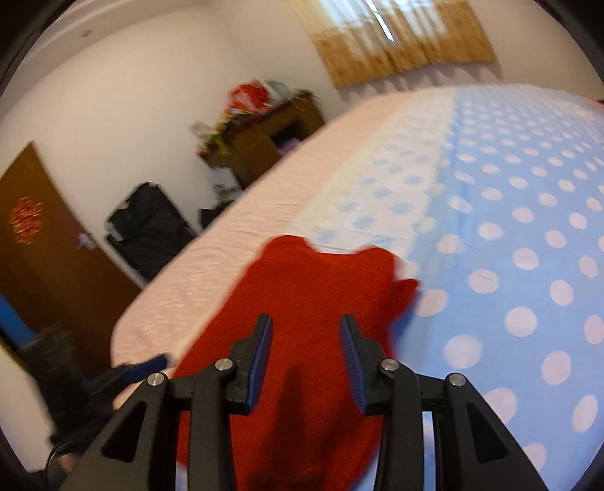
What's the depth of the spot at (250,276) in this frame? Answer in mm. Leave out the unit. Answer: 267
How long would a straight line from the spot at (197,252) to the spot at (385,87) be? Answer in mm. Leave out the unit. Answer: 2031
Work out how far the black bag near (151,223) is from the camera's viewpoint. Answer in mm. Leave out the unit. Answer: 1473
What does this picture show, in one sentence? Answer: A wrist or hand-held gripper with dark fingers reaches toward a piece of red fabric in a bedroom.
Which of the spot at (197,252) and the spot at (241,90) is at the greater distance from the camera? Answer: spot at (241,90)
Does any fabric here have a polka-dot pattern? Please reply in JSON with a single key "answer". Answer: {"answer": "yes"}
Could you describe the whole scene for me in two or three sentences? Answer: The view is tilted and looks across a bed with a pale blue, white-spotted cover, with a crumpled red cloth close to two dark gripper fingers. Behind it are pale walls, a brown door with a red ornament, a black bag and a wooden piece of furniture with things piled on it. Patterned yellowish curtains hang at the top of the view.
